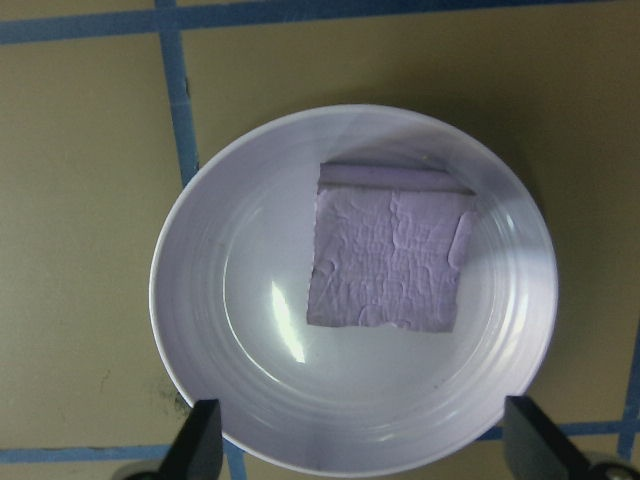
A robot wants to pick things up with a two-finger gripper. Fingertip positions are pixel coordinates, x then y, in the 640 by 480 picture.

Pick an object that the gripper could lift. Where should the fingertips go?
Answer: [[290, 234], [472, 246]]

